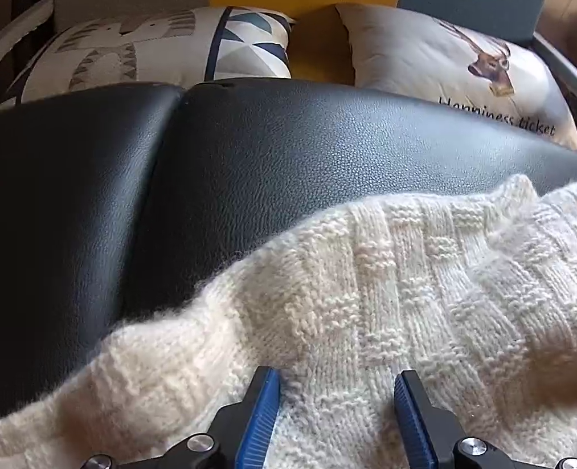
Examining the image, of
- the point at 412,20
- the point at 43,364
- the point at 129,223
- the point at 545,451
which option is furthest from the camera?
the point at 412,20

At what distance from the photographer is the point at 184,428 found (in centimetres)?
10.1

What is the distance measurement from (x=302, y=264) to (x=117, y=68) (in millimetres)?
427

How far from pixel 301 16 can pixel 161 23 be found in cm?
24.0

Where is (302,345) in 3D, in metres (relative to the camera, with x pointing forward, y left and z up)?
(0.122, -0.005, -0.039)

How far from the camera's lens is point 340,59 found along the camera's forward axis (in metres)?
0.592

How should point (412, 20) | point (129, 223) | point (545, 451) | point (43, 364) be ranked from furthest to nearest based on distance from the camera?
point (412, 20) → point (129, 223) → point (43, 364) → point (545, 451)

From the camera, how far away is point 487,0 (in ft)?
1.765

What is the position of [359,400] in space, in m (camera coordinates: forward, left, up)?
(0.111, -0.024, -0.057)

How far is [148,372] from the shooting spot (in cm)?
10.3

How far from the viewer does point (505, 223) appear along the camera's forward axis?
0.475 ft

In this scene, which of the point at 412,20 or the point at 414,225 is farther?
the point at 412,20

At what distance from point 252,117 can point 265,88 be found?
3.7cm

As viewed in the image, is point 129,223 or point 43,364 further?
point 129,223

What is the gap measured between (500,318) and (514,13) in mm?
804

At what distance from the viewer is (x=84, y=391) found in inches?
4.01

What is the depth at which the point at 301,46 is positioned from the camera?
0.584 metres

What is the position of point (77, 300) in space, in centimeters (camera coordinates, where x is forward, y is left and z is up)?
(15.0, 10.6, -2.8)

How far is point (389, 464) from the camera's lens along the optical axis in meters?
0.096

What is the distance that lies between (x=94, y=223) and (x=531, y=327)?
20.9 cm

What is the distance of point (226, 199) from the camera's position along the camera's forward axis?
179 mm

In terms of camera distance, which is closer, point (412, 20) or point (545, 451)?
point (545, 451)

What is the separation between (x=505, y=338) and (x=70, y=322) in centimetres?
19.0
